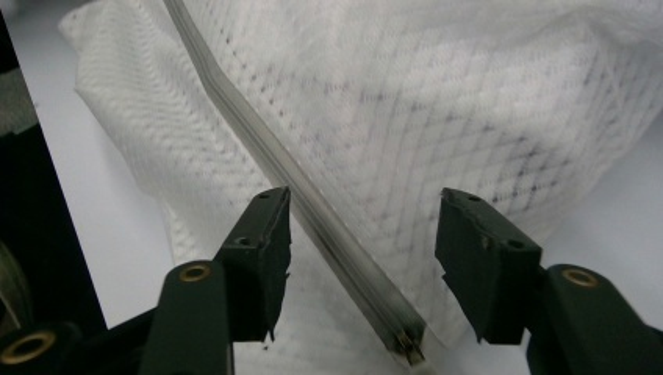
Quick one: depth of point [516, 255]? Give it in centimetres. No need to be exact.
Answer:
7 centimetres.
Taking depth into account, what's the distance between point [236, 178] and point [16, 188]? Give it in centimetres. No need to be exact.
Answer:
34 centimetres.
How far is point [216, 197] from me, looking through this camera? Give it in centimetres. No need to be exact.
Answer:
14 centimetres.
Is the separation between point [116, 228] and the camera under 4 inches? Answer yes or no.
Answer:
No.
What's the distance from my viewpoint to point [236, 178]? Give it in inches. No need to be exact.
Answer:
5 inches.
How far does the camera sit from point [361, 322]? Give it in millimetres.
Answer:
109 millimetres.
